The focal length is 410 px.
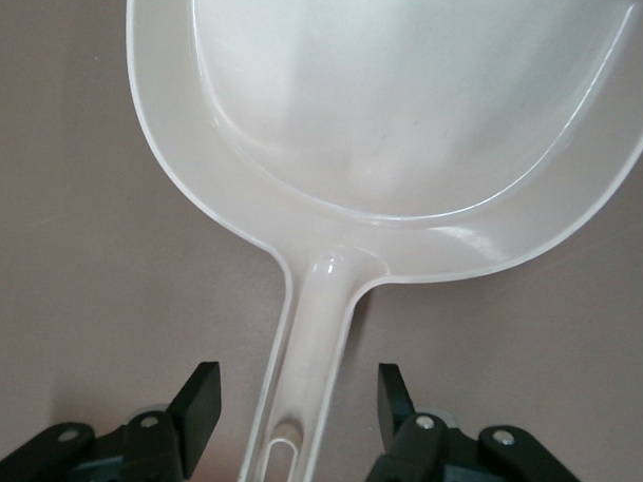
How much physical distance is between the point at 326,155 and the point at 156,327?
157 millimetres

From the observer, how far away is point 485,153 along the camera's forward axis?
0.20 metres

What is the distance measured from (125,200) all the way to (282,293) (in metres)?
0.11

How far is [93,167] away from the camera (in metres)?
0.24

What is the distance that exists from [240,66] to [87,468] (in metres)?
0.18

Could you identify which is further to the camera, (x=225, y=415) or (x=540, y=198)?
(x=225, y=415)

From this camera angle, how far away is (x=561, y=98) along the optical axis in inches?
7.67

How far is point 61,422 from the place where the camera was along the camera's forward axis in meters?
0.30

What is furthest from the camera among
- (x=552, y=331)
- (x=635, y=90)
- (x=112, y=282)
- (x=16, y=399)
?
(x=16, y=399)

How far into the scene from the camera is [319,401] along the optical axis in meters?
0.18

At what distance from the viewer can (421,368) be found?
0.803 ft

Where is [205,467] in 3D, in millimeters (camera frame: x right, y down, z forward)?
(-82, 161, 288)

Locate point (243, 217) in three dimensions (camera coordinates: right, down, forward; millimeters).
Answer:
(-35, -10, 184)

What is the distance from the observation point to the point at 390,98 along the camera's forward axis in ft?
0.67

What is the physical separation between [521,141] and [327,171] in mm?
98

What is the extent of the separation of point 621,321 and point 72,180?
0.33 m

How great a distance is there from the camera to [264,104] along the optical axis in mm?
212

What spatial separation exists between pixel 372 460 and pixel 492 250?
17.0 centimetres

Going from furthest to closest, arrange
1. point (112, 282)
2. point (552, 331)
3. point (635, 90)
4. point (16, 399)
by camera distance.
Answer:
point (16, 399)
point (112, 282)
point (552, 331)
point (635, 90)

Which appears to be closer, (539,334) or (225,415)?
(539,334)

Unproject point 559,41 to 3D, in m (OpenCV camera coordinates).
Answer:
(0.111, -0.093, 0.189)

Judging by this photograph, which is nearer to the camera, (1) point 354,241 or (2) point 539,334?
(1) point 354,241

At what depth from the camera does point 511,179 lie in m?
0.21
